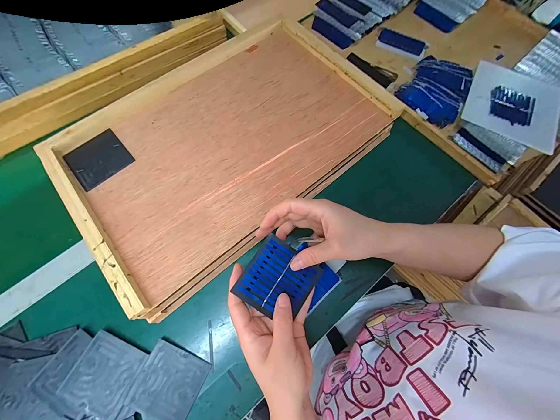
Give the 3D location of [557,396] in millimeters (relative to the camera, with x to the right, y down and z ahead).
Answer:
(194, 130, 165)

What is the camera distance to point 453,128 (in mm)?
427

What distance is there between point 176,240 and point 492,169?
1.669 ft

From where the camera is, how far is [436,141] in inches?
16.73

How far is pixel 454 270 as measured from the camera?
0.307 metres

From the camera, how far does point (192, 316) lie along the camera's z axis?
33.5 centimetres

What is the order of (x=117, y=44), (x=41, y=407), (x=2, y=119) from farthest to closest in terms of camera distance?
1. (x=117, y=44)
2. (x=2, y=119)
3. (x=41, y=407)

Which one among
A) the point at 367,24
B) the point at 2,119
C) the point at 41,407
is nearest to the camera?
the point at 41,407

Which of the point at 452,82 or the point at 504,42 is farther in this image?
the point at 504,42

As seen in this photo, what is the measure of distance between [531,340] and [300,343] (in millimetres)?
207

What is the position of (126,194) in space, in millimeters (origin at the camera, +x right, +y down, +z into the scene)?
(-221, -23, 341)

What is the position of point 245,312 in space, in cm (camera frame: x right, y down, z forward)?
(-3.8, 11.2, 26.1)

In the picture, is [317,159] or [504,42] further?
[504,42]

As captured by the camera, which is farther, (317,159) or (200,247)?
(317,159)

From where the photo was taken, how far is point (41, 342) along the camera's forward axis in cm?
31.7

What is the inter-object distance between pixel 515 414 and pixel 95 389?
427mm

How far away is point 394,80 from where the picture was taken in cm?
46.6

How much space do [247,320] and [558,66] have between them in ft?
2.379

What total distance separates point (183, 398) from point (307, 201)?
29.4cm

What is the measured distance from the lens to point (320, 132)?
375mm

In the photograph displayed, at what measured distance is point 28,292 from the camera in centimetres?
33.8

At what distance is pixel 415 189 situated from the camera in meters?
0.427

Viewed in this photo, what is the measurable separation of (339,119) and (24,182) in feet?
1.843
